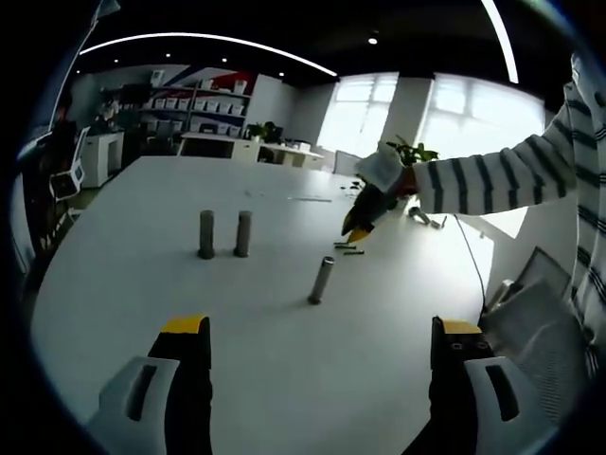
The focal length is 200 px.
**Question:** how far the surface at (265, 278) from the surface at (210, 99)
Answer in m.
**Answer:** approximately 5.339 meters

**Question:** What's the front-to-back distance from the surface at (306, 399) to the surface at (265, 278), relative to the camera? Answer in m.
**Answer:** approximately 0.131 meters

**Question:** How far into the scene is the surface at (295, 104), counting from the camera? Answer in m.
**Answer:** approximately 4.759 meters

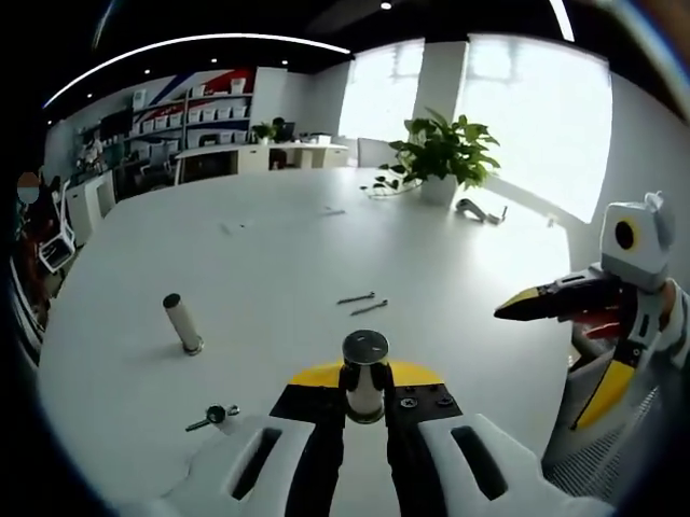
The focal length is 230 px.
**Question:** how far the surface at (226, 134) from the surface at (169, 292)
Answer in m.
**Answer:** approximately 4.961 meters

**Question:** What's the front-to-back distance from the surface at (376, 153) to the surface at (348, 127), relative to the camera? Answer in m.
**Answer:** approximately 1.944 meters

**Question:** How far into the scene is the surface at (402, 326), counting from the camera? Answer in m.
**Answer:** approximately 0.261 meters

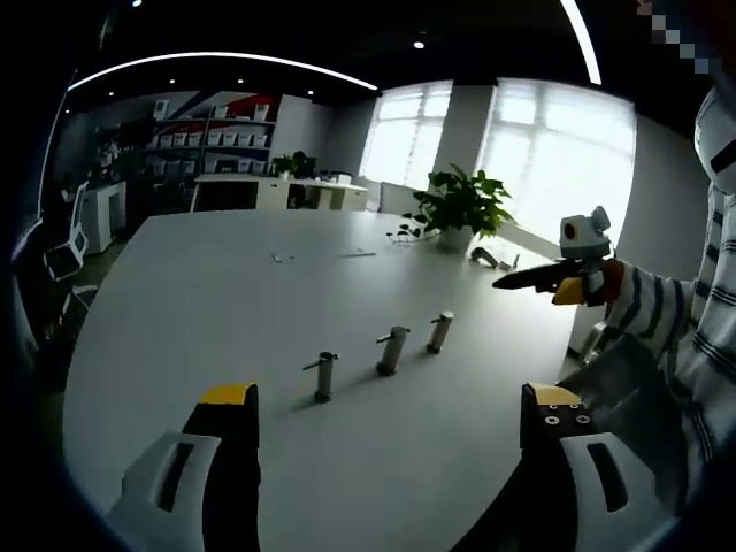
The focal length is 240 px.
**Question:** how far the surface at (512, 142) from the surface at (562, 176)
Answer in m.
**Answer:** approximately 0.700 meters

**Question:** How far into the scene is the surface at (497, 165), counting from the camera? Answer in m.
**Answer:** approximately 2.306 meters

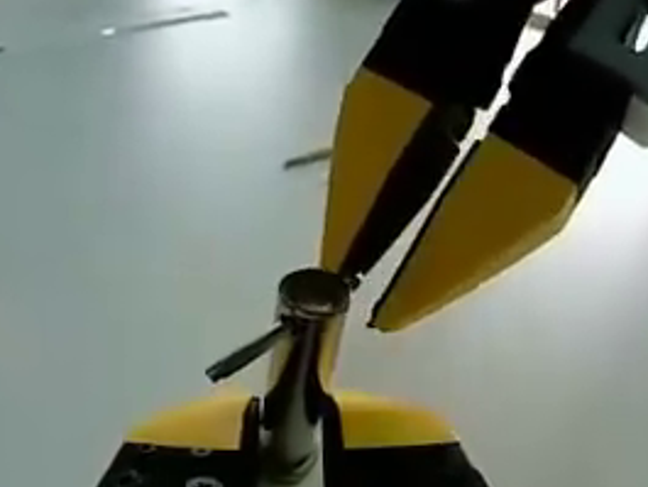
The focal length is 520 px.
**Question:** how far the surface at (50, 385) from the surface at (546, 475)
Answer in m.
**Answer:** approximately 0.152 meters

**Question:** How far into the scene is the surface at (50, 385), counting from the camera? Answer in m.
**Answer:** approximately 0.135 meters

